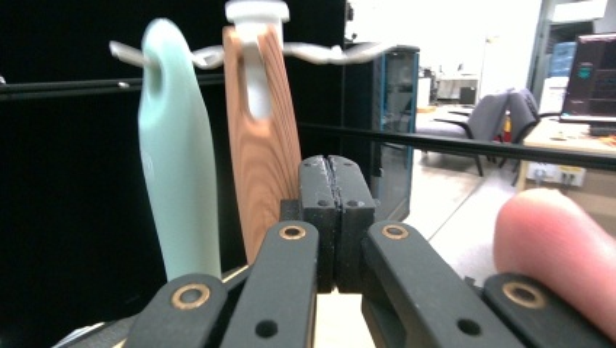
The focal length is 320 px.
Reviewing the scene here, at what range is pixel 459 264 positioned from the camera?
5.614 feet

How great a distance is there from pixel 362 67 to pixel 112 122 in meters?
1.001

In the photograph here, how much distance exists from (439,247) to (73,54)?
1.935m

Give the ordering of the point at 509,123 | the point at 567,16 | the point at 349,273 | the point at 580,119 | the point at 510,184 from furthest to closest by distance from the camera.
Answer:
the point at 567,16, the point at 509,123, the point at 510,184, the point at 580,119, the point at 349,273

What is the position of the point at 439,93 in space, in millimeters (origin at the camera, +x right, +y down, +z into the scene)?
(2085, -1278, 4924)

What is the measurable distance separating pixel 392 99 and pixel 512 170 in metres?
1.987

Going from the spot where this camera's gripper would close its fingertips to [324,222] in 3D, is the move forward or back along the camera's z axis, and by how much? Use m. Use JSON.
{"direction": "back", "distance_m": 0.028}

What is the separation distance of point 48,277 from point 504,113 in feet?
11.772

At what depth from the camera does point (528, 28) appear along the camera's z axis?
3.666 m

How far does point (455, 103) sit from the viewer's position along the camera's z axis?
4820 millimetres

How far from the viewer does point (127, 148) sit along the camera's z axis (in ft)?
3.553

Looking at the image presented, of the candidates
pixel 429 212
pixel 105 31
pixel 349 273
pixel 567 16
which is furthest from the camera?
pixel 567 16

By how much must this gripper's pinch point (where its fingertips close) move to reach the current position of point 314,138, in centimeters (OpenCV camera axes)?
(2.8, -17.5, 133.8)

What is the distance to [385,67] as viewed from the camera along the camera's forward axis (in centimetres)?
156.8

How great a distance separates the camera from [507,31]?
3835mm

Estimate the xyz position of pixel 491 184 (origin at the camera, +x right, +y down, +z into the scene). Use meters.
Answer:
(1.585, 0.086, 2.682)

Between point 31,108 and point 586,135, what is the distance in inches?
74.83

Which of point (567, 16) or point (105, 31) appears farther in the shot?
point (567, 16)

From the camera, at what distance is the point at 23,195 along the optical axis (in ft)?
2.978

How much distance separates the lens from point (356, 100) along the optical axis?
1441 mm

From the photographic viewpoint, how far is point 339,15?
1.290 m

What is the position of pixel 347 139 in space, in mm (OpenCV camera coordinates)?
(193, -163, 1470)

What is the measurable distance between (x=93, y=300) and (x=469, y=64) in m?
4.750

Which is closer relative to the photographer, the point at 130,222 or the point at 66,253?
the point at 66,253

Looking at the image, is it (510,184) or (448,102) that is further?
(448,102)

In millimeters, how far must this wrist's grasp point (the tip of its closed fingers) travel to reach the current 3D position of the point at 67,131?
1119

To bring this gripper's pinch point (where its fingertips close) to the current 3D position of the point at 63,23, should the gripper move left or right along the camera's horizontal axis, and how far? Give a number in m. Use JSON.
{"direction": "left", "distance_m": 0.694}
